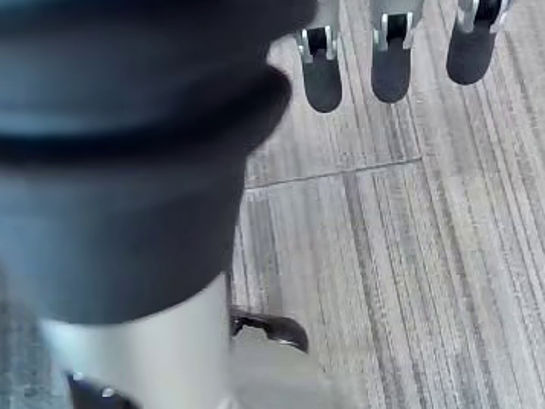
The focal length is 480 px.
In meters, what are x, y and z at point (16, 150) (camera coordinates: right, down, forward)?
(-0.032, -0.007, 0.062)

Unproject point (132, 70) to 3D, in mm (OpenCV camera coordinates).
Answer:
(-16, -15, 55)

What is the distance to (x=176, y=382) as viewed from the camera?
0.311 feet

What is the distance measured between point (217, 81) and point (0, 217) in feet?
0.112

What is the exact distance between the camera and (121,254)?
0.236ft

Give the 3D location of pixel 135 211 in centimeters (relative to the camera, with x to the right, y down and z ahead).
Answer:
(-1.9, 0.1, 6.6)

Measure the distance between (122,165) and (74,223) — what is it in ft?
0.038

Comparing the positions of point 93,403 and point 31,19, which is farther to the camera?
point 93,403

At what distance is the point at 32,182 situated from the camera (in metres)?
0.062

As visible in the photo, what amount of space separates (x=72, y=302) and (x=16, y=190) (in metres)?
0.025

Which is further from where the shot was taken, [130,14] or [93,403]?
[93,403]

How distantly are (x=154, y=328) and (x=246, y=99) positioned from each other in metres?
0.044

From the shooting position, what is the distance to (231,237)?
0.274 ft

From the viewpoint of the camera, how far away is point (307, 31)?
14.9 cm

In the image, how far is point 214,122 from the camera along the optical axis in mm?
64

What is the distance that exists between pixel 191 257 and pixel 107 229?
0.015 meters

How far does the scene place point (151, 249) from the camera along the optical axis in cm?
7.2

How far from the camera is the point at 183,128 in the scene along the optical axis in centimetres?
6.2

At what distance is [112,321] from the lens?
0.083 metres

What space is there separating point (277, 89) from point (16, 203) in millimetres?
38
